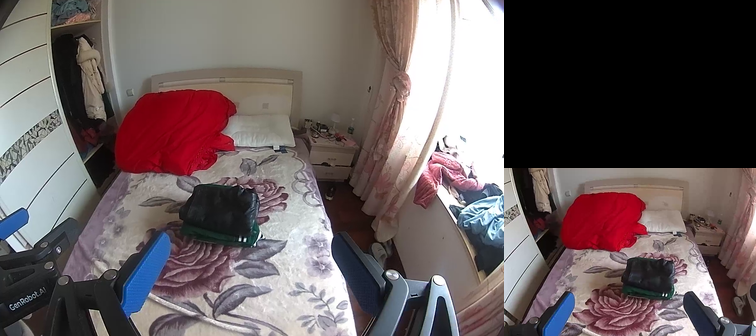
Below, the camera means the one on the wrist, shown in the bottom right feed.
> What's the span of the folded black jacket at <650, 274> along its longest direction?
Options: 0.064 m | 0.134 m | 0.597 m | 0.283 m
0.283 m
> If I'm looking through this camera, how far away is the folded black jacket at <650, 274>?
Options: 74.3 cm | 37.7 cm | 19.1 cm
74.3 cm
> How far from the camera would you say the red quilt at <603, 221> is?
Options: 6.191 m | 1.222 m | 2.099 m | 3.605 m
1.222 m
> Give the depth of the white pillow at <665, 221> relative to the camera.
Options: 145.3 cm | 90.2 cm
145.3 cm
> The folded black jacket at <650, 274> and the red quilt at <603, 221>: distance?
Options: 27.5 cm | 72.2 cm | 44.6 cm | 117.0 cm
72.2 cm
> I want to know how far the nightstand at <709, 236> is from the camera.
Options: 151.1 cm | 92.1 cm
151.1 cm
